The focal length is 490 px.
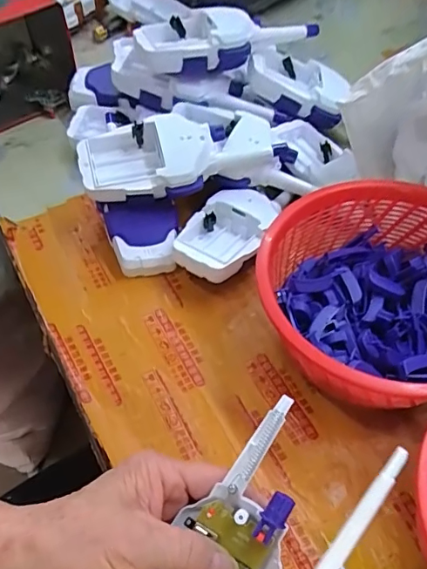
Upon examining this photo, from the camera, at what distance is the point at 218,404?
1.182 ft

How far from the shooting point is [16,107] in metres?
0.585

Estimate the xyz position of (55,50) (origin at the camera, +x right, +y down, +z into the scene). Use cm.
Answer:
(-18.4, -25.5, 64.7)

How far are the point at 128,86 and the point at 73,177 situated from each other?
102 millimetres

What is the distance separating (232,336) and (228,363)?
1.01 inches

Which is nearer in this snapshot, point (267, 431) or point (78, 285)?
point (267, 431)

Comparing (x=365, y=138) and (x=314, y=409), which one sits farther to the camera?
(x=365, y=138)

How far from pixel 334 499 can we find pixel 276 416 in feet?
0.350

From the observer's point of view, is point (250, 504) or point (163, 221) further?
point (163, 221)

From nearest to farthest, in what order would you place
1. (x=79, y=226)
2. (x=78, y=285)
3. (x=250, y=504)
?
(x=250, y=504) → (x=78, y=285) → (x=79, y=226)

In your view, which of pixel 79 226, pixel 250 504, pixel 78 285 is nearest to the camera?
pixel 250 504

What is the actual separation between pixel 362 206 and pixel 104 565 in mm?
320

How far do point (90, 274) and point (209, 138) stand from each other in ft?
0.493

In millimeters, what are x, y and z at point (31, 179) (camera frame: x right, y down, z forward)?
(-176, -91, 512)

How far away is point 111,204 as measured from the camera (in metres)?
0.446

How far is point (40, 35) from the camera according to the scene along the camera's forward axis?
62.2cm

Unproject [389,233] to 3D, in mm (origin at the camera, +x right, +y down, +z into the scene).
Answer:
(142, -33, 417)

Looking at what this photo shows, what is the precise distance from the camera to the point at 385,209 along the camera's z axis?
0.408 metres

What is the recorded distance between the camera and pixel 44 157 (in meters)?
0.535

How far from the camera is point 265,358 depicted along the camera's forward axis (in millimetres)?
385

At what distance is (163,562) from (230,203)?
305 mm

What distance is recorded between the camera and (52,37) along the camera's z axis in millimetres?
630

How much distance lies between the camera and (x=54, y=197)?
0.505 metres
